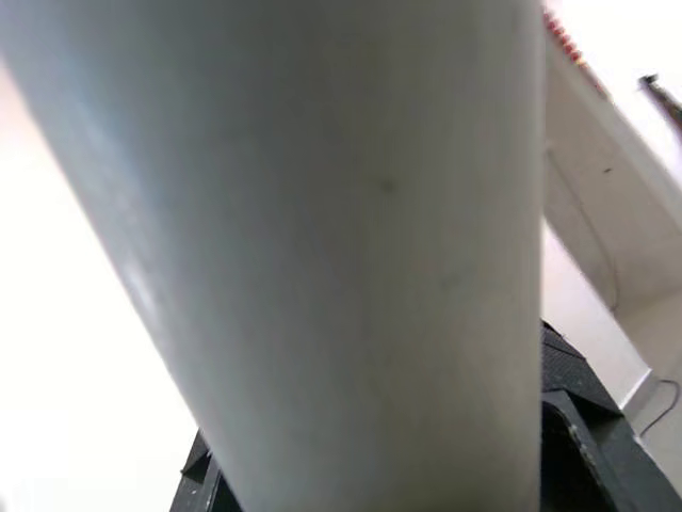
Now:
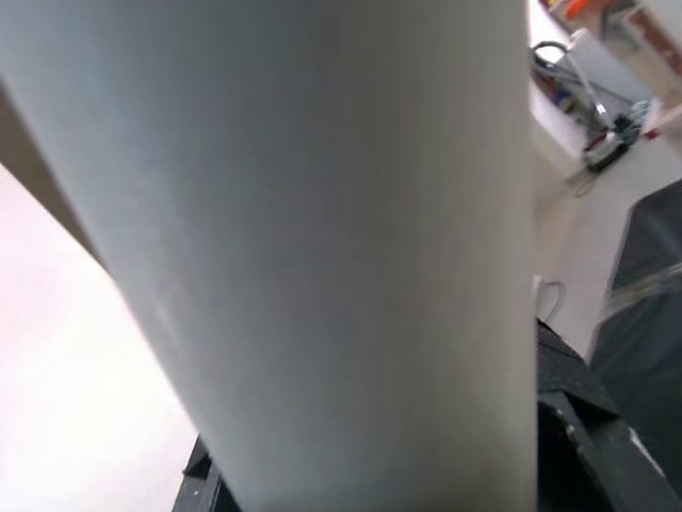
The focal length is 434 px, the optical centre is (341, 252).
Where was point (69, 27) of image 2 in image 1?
out of view
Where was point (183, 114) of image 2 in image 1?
out of view
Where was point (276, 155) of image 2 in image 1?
out of view
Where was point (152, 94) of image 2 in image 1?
out of view
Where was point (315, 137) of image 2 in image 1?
out of view
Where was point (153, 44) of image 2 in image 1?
out of view
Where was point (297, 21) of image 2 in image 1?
out of view
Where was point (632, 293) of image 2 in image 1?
out of view
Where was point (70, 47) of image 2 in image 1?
out of view
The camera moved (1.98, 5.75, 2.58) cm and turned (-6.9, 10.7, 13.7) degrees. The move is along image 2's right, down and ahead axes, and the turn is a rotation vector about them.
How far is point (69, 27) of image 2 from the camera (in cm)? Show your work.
In image 1: out of view, so can't triangulate
Estimated depth ≈ 4.0 cm
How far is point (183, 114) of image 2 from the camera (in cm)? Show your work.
In image 1: out of view, so can't triangulate
Estimated depth ≈ 4.1 cm
